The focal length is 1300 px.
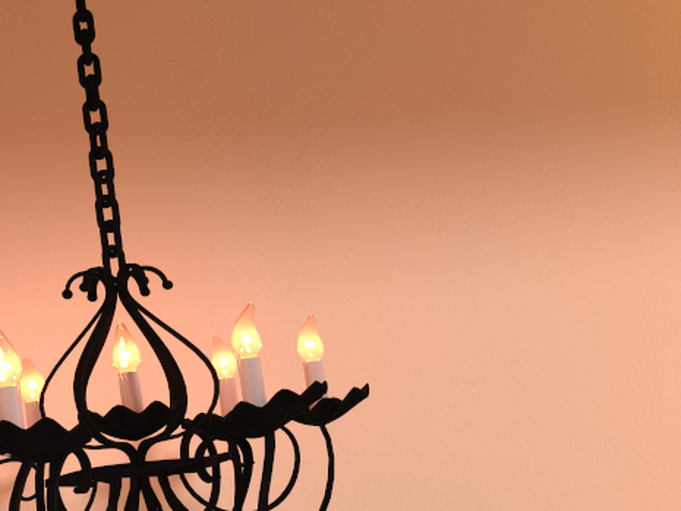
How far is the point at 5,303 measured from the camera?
2054mm

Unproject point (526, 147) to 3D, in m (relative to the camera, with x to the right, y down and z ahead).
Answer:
(0.34, -0.20, 2.35)

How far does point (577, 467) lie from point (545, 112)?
643 mm

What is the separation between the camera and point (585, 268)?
2.33 m

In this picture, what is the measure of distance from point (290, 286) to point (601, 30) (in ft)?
2.60

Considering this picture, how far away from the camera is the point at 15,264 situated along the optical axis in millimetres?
2071

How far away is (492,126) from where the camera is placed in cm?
234

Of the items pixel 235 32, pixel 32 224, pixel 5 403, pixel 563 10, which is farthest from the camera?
pixel 563 10

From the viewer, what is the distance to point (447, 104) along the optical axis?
7.63 ft

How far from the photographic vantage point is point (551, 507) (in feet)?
7.33

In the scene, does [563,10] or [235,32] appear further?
[563,10]

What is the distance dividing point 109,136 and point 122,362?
62cm

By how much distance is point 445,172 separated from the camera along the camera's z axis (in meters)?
2.30

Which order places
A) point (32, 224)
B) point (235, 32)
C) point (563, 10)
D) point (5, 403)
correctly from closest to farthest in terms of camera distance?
point (5, 403)
point (32, 224)
point (235, 32)
point (563, 10)

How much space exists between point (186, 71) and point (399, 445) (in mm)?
731

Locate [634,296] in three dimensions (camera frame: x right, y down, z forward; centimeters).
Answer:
(53, 7, 234)

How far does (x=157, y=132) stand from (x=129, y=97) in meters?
0.08

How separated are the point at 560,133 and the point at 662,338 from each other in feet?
1.36

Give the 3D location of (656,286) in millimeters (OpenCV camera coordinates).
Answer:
(574, 56, 2361)

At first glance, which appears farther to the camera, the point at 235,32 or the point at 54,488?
the point at 235,32

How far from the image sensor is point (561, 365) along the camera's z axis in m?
2.28

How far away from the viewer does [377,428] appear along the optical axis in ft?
7.14
